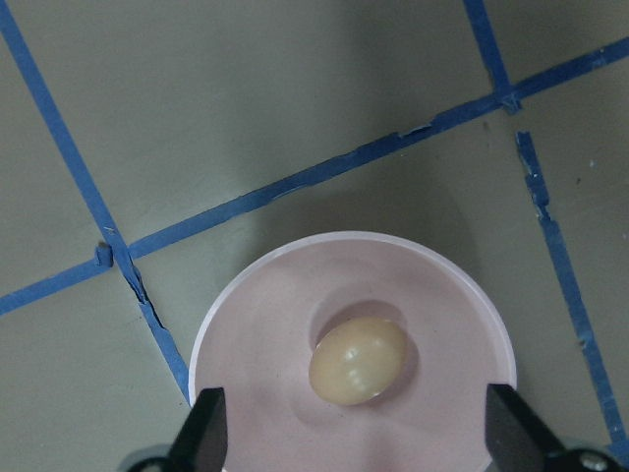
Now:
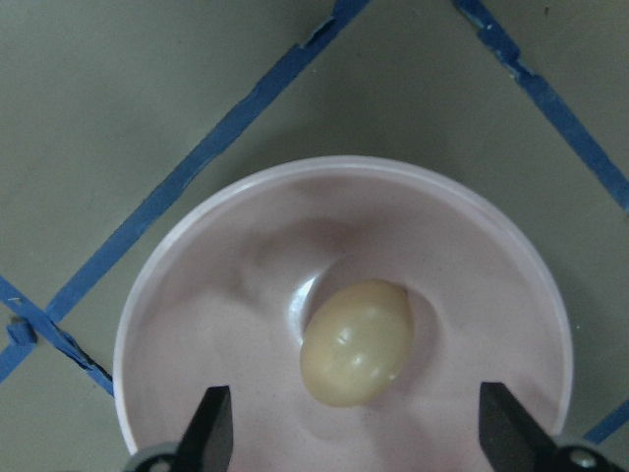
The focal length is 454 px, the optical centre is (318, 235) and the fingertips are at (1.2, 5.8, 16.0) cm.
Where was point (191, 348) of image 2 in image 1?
[239, 319]
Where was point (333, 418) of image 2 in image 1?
[315, 408]
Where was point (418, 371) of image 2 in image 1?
[389, 397]
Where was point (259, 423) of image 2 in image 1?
[261, 392]
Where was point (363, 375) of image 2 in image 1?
[353, 385]
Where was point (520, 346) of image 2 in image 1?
[476, 406]
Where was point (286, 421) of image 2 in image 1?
[280, 397]
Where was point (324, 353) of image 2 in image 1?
[333, 359]
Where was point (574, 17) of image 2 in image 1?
[595, 191]
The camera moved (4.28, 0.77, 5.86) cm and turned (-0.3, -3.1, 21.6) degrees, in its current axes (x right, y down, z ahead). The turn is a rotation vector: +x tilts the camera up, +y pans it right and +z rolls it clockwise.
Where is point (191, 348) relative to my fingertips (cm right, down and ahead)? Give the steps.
In image 1: (239, 319)
Lens distortion: small
With the camera's turn undone = (239, 319) rotated by (0.3, 3.1, -21.6) degrees = (299, 335)
Shift in x = 299 - 191 = 108 px
Pixels from centre = 299 - 318 = -19 px
Depth = (focal length * move right - pixels from centre * move ahead) / shift = (454 * 4.28 - (-19) * 5.86) / 108 = (1943.12 - (-111.34)) / 108 = 2054.46 / 108 = 19.0 cm
Right of the camera = (x - centre x) * depth / focal length = (191 - 318) * 19.0 / 454 = -5.3 cm
Down from the camera = (y - centre y) * depth / focal length = (348 - 235) * 19.0 / 454 = 4.7 cm
Offset = (right, down, depth) - fingertips = (-5.3, 4.7, 19.0) - (1.2, 5.8, 16.0) = (-6.5, -1.1, 3.0) cm
Between the fingers? no
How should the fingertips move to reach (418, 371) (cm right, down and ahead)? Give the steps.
In image 1: (389, 397)
Lens distortion: small
With the camera's turn undone = (389, 397) rotated by (0.3, 3.1, -21.6) degrees = (469, 354)
Shift in x = 469 - 418 = 51 px
Pixels from centre = 469 - 318 = 151 px
Depth = (focal length * move right - pixels from centre * move ahead) / shift = (454 * 4.28 - 151 * 5.86) / 51 = (1943.12 - 884.86) / 51 = 1058.26 / 51 = 20.8 cm
Right of the camera = (x - centre x) * depth / focal length = (418 - 318) * 20.8 / 454 = 4.6 cm
Down from the camera = (y - centre y) * depth / focal length = (371 - 235) * 20.8 / 454 = 6.2 cm
Offset = (right, down, depth) - fingertips = (4.6, 6.2, 20.8) - (1.2, 5.8, 16.0) = (3.4, 0.4, 4.8) cm
Between the fingers? no
